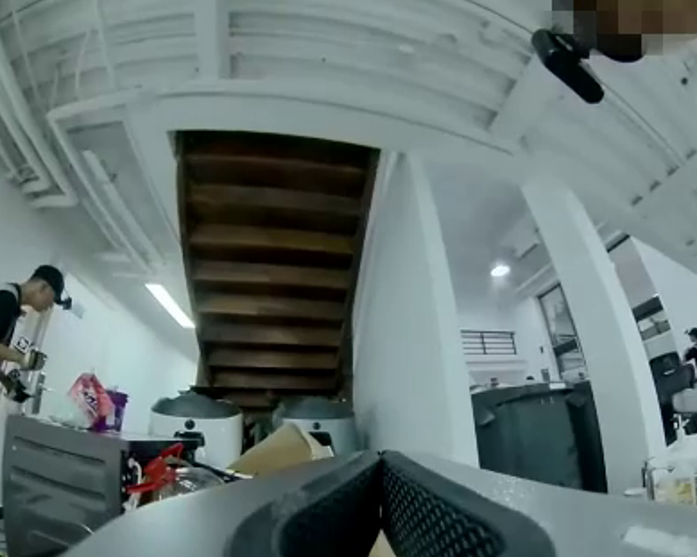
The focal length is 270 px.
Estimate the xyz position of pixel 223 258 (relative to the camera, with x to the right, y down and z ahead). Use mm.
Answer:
(-965, -164, 2042)

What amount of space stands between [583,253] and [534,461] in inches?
43.48

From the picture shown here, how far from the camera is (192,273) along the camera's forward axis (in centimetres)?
194.4

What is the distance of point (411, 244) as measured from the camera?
4.539 ft

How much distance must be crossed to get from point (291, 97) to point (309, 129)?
21.0cm

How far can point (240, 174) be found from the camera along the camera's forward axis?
5.808ft

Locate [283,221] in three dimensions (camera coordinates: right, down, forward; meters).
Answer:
(-0.465, -0.415, 1.954)

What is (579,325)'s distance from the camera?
112.0cm

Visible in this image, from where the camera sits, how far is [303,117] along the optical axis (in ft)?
4.635

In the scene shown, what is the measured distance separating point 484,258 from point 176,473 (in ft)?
16.392

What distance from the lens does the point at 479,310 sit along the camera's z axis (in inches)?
225.01

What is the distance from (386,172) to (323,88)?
2.717ft

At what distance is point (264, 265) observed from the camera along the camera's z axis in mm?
2086

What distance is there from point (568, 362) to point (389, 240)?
605.5 cm

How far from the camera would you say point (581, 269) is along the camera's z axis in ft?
3.796

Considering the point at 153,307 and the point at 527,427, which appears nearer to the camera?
the point at 527,427

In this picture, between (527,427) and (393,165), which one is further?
(393,165)

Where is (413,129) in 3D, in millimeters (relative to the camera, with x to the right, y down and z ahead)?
(348, -861, 1448)

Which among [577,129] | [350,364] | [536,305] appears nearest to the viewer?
[577,129]

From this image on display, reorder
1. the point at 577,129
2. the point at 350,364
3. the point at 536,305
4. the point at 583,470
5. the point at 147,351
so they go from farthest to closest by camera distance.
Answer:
the point at 536,305 > the point at 147,351 > the point at 350,364 > the point at 577,129 > the point at 583,470

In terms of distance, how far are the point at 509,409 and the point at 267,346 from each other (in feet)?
6.703

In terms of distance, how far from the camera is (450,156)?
1580 millimetres

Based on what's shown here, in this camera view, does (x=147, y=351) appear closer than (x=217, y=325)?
No
